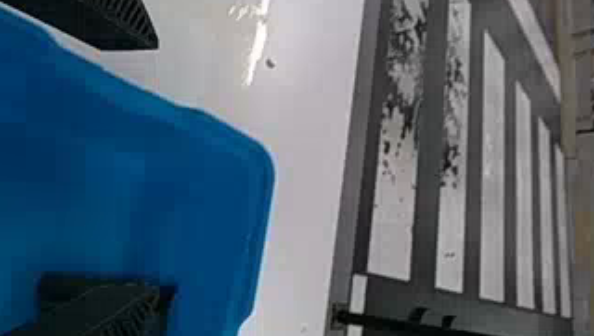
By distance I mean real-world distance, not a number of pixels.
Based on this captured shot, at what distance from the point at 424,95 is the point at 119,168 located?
7.799ft

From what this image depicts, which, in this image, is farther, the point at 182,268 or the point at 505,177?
the point at 505,177

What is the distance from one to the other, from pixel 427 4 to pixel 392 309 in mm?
1920

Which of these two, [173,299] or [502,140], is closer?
[173,299]

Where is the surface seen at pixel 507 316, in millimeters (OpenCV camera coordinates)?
(1692, 1195, 3185)

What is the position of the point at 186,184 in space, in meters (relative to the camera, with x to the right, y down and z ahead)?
(-0.084, 0.013, 0.308)

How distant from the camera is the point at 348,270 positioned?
5.691ft

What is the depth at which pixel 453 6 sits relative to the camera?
294.6 cm

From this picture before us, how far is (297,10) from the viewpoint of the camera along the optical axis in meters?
0.452

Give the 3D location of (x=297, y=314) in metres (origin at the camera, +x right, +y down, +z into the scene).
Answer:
(0.001, 0.149, 0.409)

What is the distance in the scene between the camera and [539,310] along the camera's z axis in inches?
153.42

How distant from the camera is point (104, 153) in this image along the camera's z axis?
0.280 metres

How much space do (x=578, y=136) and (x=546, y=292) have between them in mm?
2695

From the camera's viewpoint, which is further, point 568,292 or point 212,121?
point 568,292

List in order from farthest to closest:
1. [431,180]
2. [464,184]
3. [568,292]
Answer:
[568,292] > [464,184] > [431,180]

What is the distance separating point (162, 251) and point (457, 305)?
2.612m

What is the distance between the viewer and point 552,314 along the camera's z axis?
4.237 metres

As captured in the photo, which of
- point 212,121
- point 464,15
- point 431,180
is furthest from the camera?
point 464,15

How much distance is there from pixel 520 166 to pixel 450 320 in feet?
7.054

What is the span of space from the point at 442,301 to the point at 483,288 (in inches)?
27.43

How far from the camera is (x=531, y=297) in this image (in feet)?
12.220

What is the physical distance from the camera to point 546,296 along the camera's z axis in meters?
4.136

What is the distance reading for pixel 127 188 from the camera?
0.950ft
